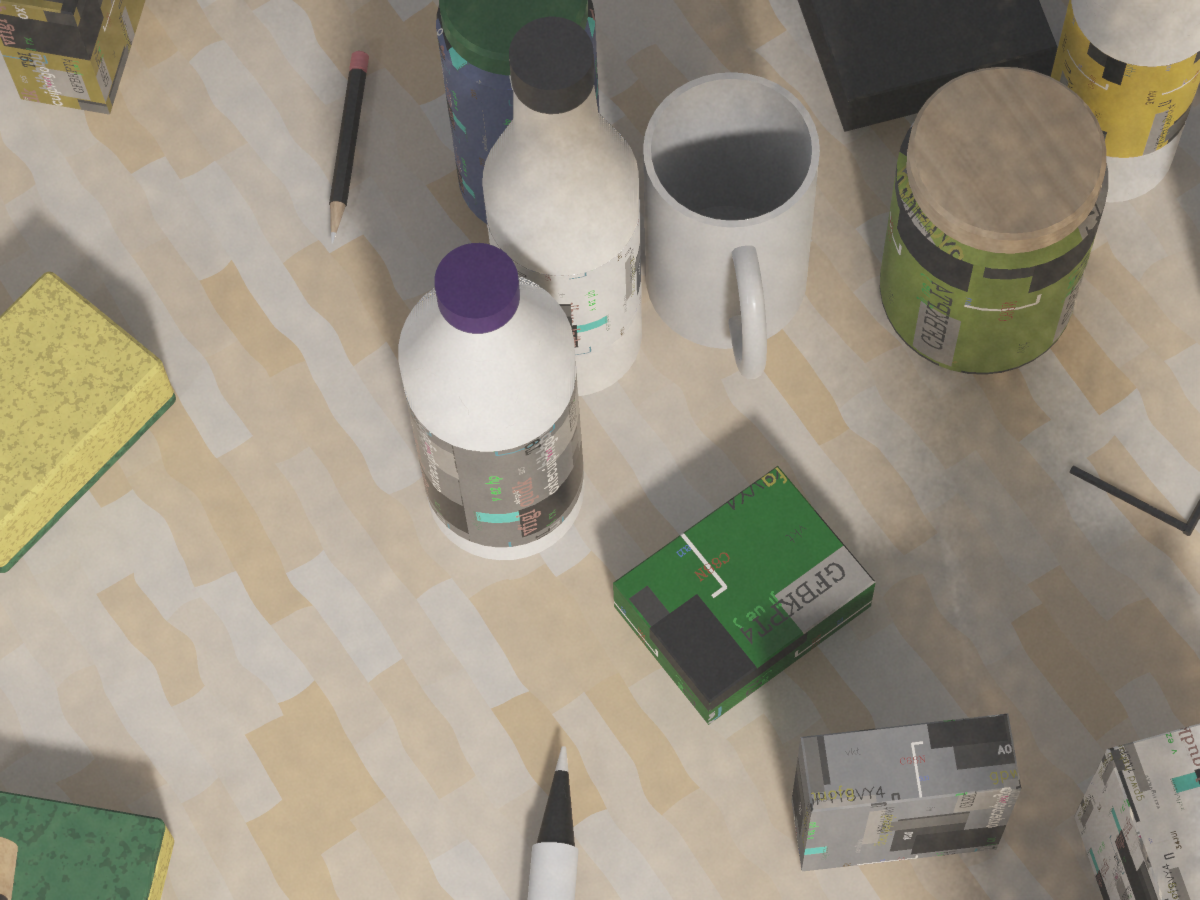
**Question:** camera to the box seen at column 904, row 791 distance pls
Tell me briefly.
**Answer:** Roughly 103.9 centimetres from the viewpoint.

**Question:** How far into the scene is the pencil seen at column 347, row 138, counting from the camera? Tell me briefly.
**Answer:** It's 124.2 centimetres away.

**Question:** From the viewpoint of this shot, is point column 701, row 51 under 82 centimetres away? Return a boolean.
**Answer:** False

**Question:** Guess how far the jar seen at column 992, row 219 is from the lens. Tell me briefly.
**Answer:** Maybe 108.8 centimetres.

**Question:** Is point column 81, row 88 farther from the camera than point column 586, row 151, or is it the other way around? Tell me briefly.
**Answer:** Point column 81, row 88 sits farther back.

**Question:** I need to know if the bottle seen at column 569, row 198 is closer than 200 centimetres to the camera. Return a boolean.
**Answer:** True

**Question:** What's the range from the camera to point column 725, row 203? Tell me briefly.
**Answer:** Looks like 122.7 centimetres.

